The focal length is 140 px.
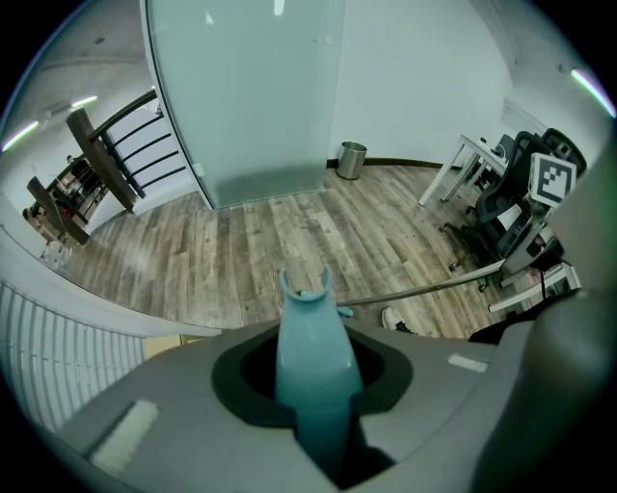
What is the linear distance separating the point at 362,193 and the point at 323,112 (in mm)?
722

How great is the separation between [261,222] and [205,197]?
47.4 cm

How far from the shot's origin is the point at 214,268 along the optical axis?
2.485ft

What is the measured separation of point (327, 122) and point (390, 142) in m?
1.057

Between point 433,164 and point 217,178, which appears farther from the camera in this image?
point 433,164

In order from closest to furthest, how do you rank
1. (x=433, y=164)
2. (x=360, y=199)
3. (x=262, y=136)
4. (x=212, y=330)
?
(x=212, y=330), (x=262, y=136), (x=360, y=199), (x=433, y=164)

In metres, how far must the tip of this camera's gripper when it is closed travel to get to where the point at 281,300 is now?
0.635

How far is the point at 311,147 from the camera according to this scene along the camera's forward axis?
32.86 inches

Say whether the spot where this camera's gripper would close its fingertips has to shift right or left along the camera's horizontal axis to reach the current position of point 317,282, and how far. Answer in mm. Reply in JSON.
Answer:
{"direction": "right", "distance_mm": 41}

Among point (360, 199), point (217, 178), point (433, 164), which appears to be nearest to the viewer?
point (217, 178)

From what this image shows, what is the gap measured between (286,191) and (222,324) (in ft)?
3.204

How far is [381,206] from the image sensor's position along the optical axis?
1.104m

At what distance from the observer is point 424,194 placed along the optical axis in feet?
3.596

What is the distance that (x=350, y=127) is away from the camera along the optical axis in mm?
1063

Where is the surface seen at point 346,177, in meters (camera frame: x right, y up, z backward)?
(0.363, 0.659, -1.281)

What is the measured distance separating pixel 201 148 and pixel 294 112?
0.573m

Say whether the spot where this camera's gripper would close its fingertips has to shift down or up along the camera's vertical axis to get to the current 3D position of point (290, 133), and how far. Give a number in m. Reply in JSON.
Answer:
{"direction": "up", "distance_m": 0.724}

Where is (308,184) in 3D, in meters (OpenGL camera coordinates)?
(-0.003, 0.486, -1.076)

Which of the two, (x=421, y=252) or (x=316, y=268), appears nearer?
(x=316, y=268)

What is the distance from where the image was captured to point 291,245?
0.865 m

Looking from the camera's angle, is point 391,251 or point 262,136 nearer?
point 262,136

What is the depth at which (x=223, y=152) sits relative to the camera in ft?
2.293

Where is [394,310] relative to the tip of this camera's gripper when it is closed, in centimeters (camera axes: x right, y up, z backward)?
(42.1, -26.6, -51.5)

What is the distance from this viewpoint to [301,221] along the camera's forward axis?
38.06 inches

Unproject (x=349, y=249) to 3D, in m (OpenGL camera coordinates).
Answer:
(0.251, -0.020, -0.865)

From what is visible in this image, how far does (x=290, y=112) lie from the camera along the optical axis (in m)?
0.622

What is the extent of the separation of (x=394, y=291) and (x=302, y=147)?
1.035 metres
